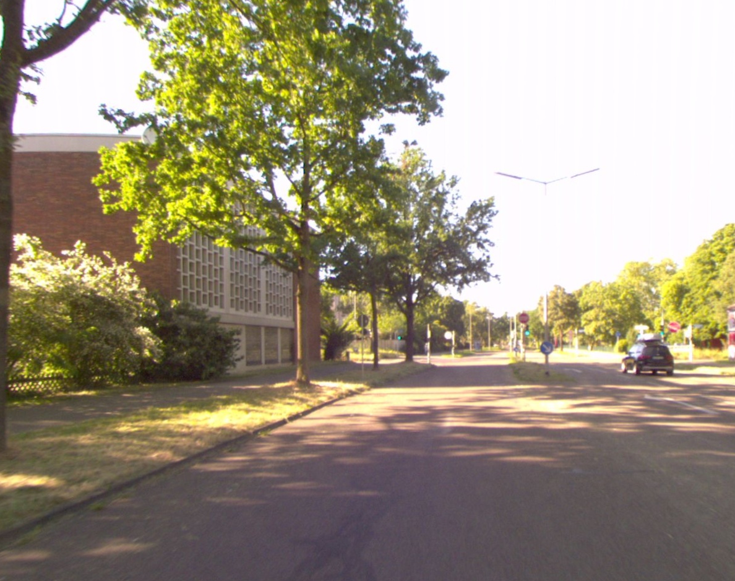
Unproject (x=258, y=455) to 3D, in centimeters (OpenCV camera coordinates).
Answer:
(-168, 269, 929)

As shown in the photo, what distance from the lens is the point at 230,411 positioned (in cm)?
1408

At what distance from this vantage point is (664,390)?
58.6 feet

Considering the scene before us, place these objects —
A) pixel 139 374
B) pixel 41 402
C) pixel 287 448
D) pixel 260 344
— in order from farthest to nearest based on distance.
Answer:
pixel 260 344 → pixel 139 374 → pixel 41 402 → pixel 287 448

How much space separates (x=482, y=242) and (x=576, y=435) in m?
30.9

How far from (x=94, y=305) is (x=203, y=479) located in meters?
13.8

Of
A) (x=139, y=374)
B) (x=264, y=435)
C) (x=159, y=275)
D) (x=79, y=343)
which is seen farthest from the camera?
(x=159, y=275)

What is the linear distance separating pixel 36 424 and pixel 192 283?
15.7m

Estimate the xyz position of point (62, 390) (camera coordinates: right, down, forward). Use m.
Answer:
(-9.48, 3.30, 19.45)

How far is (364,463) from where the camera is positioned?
26.6 feet

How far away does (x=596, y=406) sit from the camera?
13465mm

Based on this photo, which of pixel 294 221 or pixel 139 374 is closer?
pixel 294 221

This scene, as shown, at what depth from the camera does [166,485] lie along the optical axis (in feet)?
24.7

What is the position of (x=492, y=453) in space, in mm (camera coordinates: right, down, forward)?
(1927, 2452, 8096)

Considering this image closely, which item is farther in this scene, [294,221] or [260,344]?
[260,344]

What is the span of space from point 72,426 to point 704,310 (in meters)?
80.3

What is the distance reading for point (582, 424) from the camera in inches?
417

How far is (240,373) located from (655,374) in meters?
22.2

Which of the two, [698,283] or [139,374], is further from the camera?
[698,283]

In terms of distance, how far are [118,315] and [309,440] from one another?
38.3 feet

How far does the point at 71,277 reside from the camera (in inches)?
724

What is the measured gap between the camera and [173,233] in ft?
73.9

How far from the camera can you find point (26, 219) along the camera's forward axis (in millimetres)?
26352
